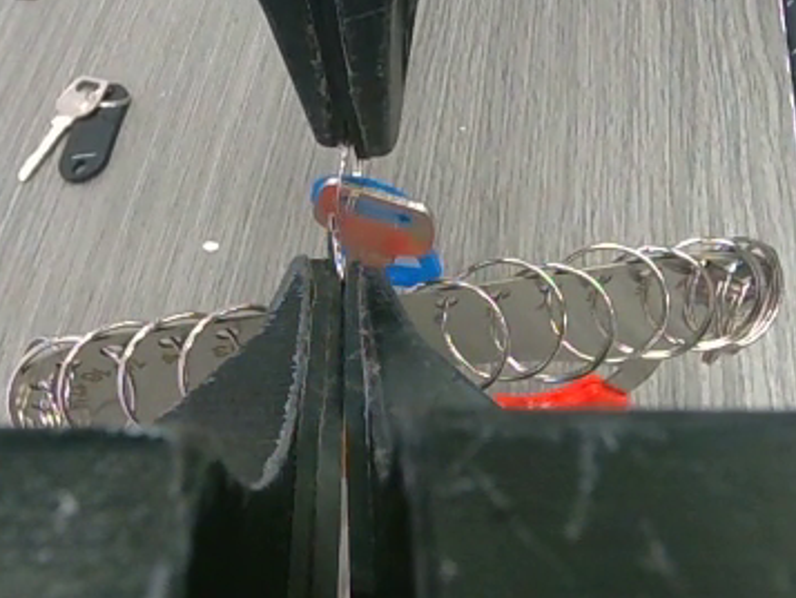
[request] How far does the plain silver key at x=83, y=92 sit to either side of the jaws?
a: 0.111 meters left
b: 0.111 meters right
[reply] a
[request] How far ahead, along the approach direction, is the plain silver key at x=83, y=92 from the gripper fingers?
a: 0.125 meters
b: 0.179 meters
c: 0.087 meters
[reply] b
